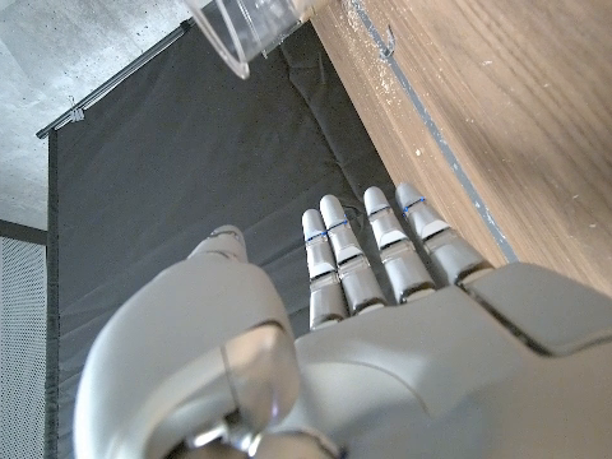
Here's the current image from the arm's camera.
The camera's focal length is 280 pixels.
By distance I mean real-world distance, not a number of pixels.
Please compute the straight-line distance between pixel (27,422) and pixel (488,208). Approximately 160 cm.
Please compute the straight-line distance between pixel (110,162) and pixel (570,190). Approximately 99 cm.
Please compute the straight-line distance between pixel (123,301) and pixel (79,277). Approximately 17 cm.
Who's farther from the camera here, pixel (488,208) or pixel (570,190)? Pixel (488,208).
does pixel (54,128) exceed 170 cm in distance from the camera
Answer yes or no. No.
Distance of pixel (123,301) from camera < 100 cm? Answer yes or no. Yes.
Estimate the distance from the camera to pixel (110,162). Approximately 84 cm.
